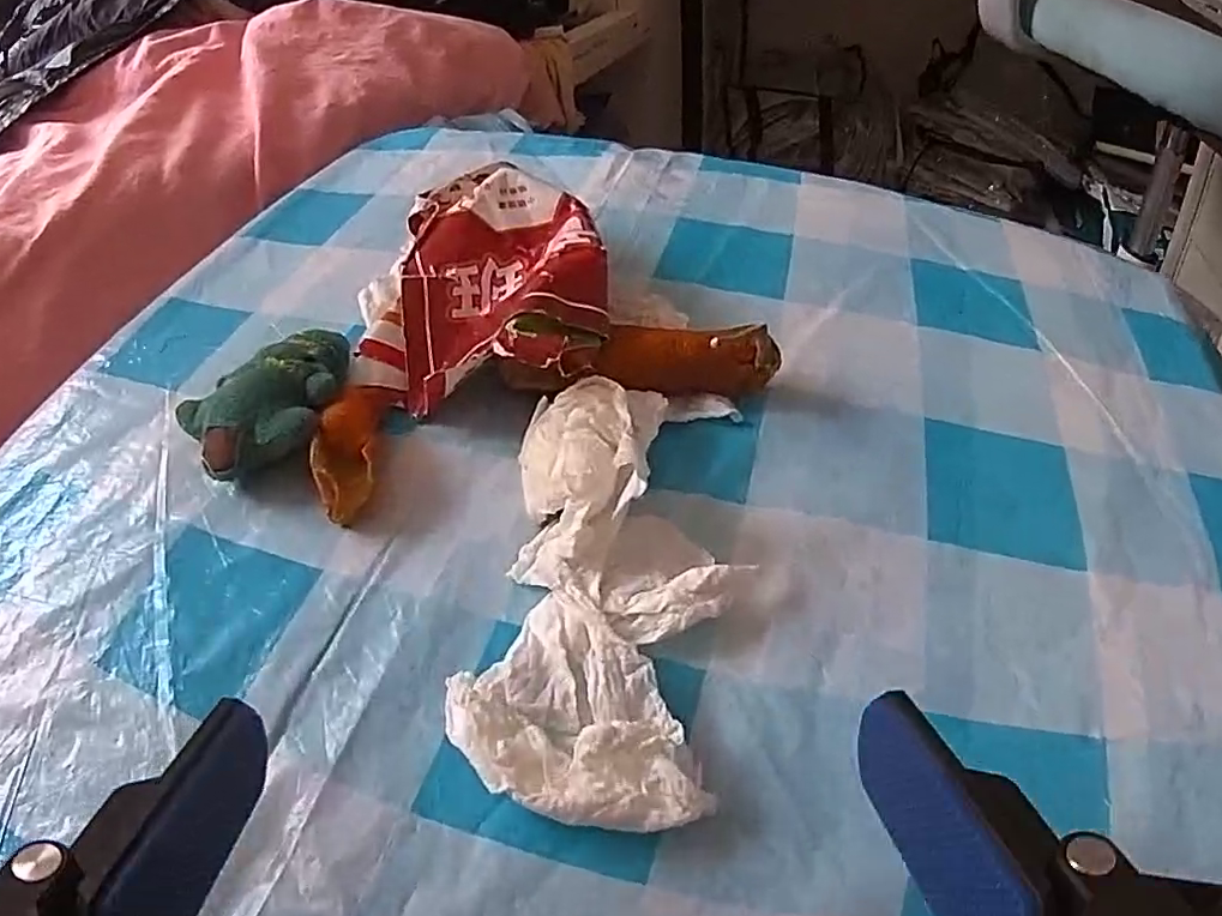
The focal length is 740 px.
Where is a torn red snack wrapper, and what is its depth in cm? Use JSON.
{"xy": [503, 267], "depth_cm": 27.2}
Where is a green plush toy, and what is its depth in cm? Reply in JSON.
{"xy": [263, 414], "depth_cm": 21.8}
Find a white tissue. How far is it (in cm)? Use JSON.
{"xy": [570, 727], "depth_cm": 16.1}
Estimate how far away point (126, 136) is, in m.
0.372
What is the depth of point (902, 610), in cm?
18.2
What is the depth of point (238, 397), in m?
0.222
